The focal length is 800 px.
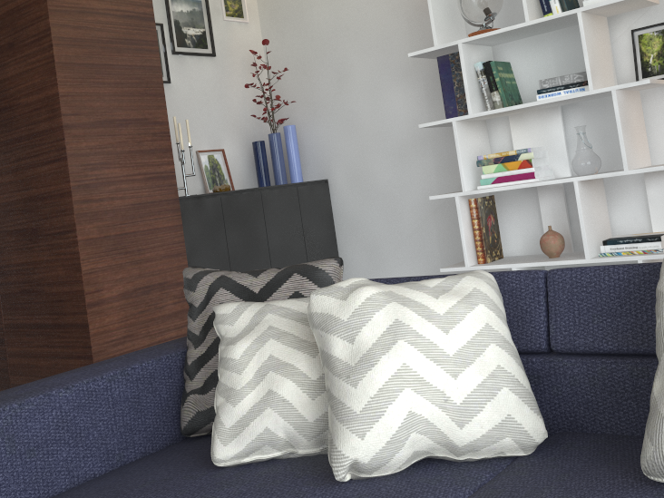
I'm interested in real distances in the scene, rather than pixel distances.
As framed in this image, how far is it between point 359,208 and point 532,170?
49.8 inches

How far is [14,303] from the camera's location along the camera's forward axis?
12.5 feet

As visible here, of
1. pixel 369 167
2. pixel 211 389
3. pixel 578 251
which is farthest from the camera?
pixel 369 167

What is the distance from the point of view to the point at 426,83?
420 centimetres

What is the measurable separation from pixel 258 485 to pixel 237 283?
59 centimetres

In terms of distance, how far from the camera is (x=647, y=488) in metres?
1.24

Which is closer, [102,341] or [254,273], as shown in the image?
[254,273]

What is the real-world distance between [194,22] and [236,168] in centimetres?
87

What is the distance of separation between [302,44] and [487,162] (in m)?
1.58

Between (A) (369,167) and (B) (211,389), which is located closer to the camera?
(B) (211,389)

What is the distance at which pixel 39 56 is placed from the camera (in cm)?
344

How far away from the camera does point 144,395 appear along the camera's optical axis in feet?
6.29

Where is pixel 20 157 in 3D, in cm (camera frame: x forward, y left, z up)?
(363, 139, 41)

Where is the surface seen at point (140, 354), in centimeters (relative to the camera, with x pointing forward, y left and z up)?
(199, 46, -25)

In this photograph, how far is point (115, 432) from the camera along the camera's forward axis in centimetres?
186

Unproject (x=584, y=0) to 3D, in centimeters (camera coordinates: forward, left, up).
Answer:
(331, -109, 106)

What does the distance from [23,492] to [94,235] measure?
1.91 m

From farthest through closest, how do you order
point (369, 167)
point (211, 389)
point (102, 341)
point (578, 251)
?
point (369, 167)
point (578, 251)
point (102, 341)
point (211, 389)

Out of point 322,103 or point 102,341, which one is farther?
point 322,103

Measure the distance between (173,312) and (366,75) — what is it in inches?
66.9

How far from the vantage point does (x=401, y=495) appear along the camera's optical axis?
139 centimetres

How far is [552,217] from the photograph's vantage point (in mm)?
3819

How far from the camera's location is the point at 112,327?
11.6ft
